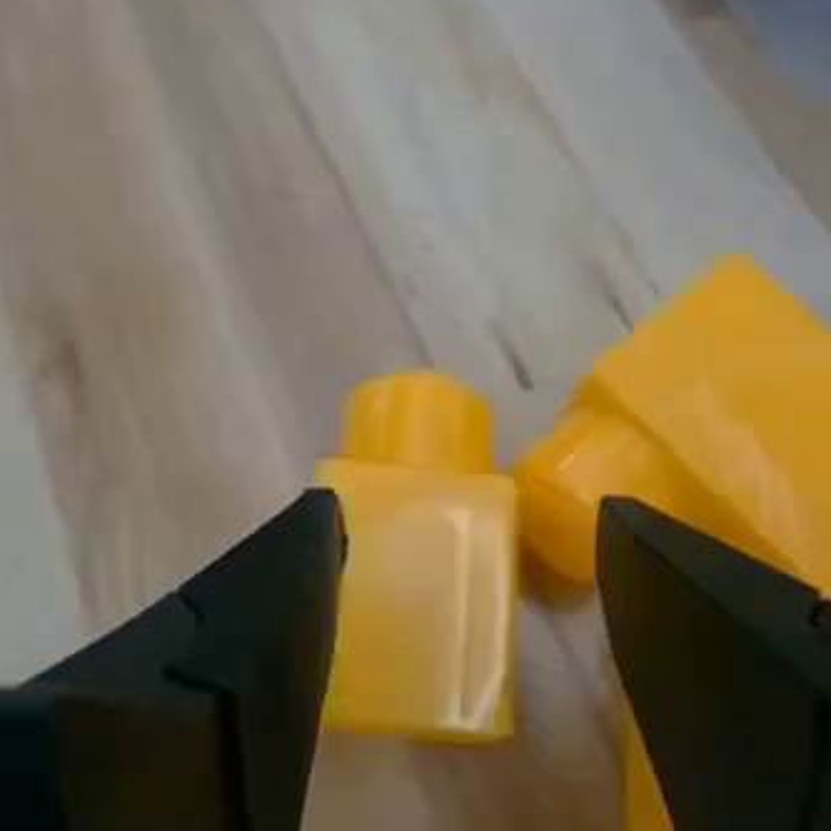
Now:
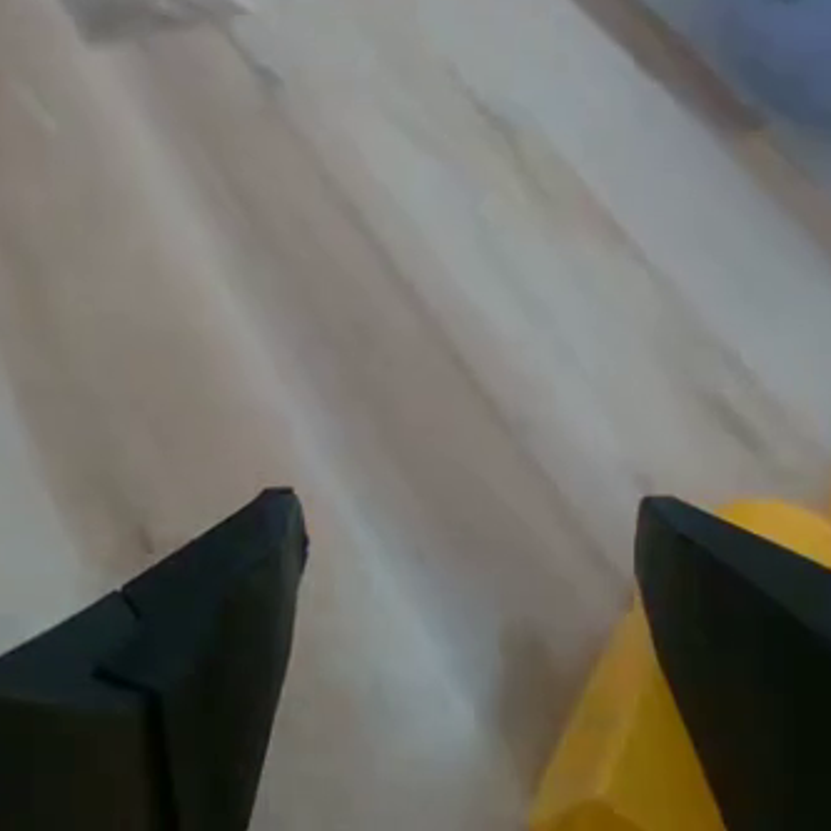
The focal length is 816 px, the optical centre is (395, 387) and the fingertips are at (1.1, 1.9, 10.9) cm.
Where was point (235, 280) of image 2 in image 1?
[180, 152]
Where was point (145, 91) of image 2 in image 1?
out of view
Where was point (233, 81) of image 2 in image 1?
out of view
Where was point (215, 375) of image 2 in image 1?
[151, 236]
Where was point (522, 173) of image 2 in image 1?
[461, 57]
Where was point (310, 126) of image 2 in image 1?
[271, 9]
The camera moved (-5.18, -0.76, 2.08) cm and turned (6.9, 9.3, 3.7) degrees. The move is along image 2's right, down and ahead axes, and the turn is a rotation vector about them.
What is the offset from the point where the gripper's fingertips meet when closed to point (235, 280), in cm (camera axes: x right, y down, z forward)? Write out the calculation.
In image 1: (180, 152)
Lens distortion: small
Corrected for the turn = (180, 152) rotated by (-6.9, -9.3, -3.7) degrees = (26, 264)
Shift in x = 26 - 235 = -209 px
Pixels from centre = 26 - 395 = -369 px
Depth = (focal length * move right - pixels from centre * move ahead) / shift = (816 * (-5.18) - (-369) * 2.08) / (-209) = (-4226.88 - (-767.52)) / (-209) = -3459.36 / (-209) = 16.6 cm
Right of the camera = (x - centre x) * depth / focal length = (235 - 395) * 16.6 / 816 = -3.3 cm
Down from the camera = (y - centre y) * depth / focal length = (280 - 387) * 16.6 / 816 = -2.2 cm
Offset = (right, down, depth) - fingertips = (-3.3, -2.2, 16.6) - (1.1, 1.9, 10.9) = (-4.4, -4.1, 5.7) cm
Is that point where the fingertips would close? no
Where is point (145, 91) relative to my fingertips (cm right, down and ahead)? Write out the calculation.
In image 1: out of view, so can't triangulate
Depth ≈ 18.6 cm
Right of the camera = (x - centre x) * depth / focal length = (145 - 395) * 18.6 / 816 = -5.7 cm
Down from the camera = (y - centre y) * depth / focal length = (91 - 387) * 18.6 / 816 = -6.7 cm
Offset = (right, down, depth) - fingertips = (-5.7, -6.7, 18.6) - (1.1, 1.9, 10.9) = (-6.8, -8.6, 7.7) cm
Is that point where the fingertips would close? no
